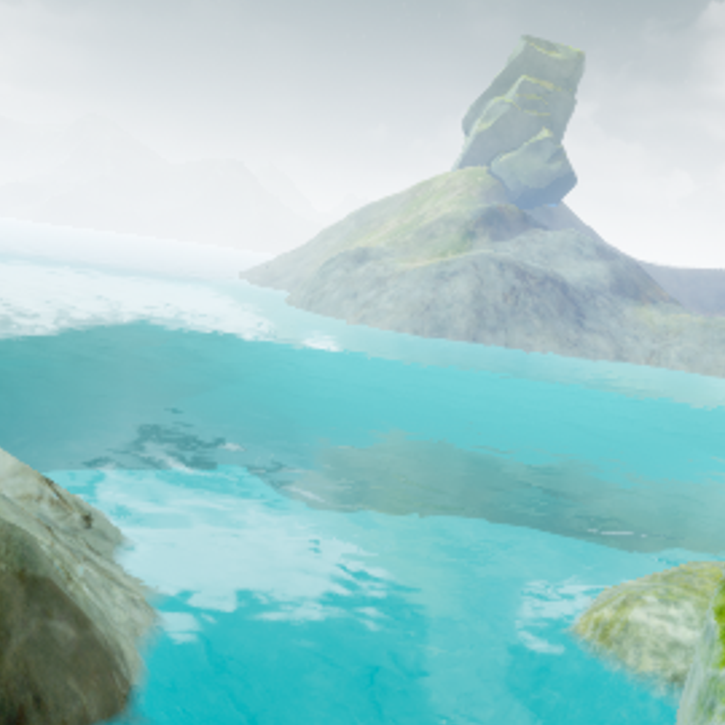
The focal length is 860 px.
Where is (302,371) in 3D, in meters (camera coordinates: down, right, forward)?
(0.08, -2.45, 40.70)

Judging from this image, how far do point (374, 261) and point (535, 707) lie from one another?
1679 inches

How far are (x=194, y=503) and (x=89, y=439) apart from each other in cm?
2963

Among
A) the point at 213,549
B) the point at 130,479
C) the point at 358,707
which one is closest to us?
the point at 358,707

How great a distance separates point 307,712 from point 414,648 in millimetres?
1471

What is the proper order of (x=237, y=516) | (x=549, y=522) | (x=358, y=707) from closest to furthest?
(x=358, y=707) < (x=237, y=516) < (x=549, y=522)

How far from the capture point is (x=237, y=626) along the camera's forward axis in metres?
9.63

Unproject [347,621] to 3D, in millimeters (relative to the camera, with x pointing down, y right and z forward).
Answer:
(2603, -53, 9988)

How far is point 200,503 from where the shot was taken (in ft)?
45.0

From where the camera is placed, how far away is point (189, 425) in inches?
1499

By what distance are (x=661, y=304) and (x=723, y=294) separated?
22402 mm

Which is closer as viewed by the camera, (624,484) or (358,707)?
(358,707)

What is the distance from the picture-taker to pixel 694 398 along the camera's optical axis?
41070 mm

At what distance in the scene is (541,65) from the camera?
74.1 m

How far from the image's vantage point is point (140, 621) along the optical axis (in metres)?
8.42

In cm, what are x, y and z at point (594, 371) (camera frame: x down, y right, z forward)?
(30, 1143, 4151)

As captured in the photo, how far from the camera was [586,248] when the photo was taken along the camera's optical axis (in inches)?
2066

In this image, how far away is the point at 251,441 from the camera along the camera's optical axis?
36.2m

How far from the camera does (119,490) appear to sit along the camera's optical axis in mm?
13883

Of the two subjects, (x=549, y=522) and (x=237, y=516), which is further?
(x=549, y=522)

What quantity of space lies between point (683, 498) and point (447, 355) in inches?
564

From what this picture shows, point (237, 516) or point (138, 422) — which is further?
point (138, 422)

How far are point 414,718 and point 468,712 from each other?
513 millimetres
